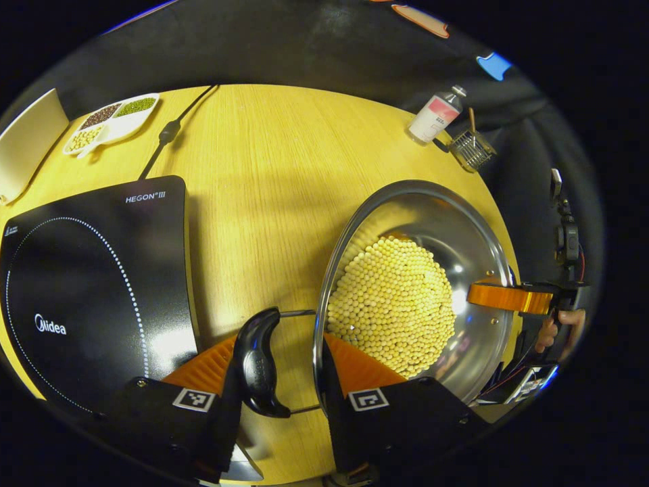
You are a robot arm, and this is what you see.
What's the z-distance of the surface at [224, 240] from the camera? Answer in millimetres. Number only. 172
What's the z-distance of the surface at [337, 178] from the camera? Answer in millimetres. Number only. 248
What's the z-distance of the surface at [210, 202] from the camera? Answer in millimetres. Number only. 180
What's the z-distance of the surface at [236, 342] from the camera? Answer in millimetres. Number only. 106
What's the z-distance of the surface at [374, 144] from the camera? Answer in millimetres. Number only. 311
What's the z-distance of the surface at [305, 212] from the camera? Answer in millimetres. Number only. 214
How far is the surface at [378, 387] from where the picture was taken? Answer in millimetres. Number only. 71
